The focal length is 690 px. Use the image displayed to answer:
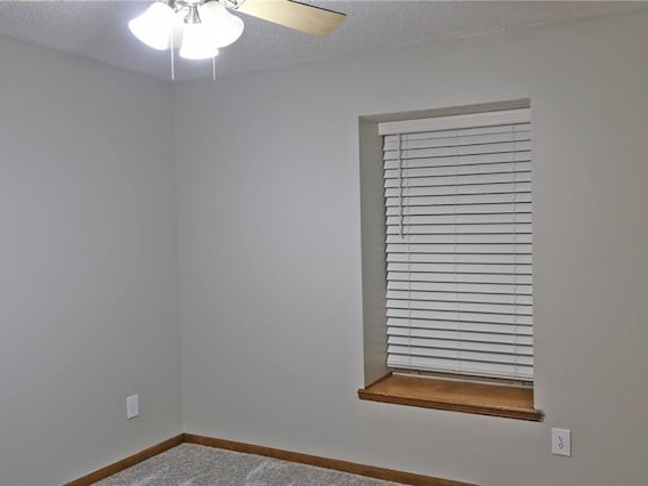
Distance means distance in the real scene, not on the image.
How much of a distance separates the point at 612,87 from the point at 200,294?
2.38 m

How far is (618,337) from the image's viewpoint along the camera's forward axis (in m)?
2.89

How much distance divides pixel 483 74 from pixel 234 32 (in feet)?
4.75

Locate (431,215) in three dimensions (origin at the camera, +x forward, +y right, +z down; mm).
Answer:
(3594, 561, -146)

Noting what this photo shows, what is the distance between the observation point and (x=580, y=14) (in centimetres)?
287

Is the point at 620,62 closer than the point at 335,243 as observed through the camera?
Yes

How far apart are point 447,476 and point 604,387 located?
0.85 metres

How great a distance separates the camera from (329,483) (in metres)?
3.36

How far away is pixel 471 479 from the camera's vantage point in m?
3.22

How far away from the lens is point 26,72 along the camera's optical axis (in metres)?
3.09

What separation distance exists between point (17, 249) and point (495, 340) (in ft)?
7.55

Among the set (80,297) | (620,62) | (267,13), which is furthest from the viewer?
(80,297)

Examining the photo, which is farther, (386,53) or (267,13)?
(386,53)

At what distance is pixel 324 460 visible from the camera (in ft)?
11.7

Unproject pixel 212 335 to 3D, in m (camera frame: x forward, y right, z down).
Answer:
(3.91, -0.63, 0.53)

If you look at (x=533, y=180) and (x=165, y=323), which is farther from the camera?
(x=165, y=323)

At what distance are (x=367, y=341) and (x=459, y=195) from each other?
2.89 feet

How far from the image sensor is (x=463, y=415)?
10.6ft

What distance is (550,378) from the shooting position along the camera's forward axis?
304 centimetres

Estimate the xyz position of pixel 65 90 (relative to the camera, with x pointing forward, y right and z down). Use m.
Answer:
(3.29, -1.24, -0.73)

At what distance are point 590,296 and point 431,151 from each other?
1098 millimetres

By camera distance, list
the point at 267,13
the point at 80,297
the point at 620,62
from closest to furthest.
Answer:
the point at 267,13, the point at 620,62, the point at 80,297

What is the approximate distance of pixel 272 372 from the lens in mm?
3736
